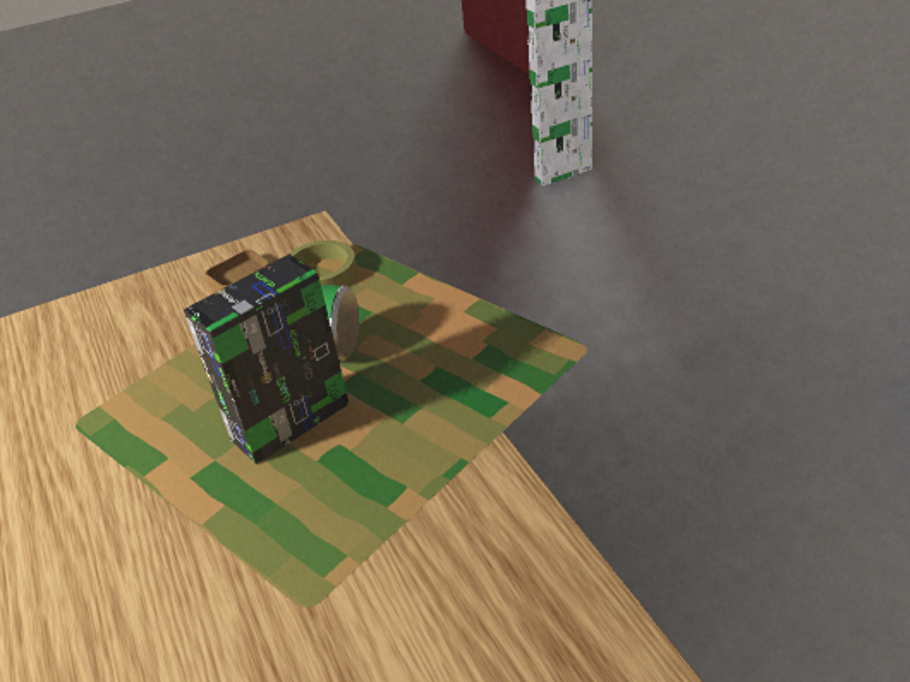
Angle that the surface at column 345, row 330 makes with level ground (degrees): 90
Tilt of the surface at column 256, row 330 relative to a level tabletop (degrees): 90
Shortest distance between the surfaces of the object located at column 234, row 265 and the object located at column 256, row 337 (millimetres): 233
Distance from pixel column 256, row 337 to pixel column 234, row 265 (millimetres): 389
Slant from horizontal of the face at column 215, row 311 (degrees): 0
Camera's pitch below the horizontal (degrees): 39
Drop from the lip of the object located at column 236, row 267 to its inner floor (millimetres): 15
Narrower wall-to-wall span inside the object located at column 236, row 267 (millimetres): 52
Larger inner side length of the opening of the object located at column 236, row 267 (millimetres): 69
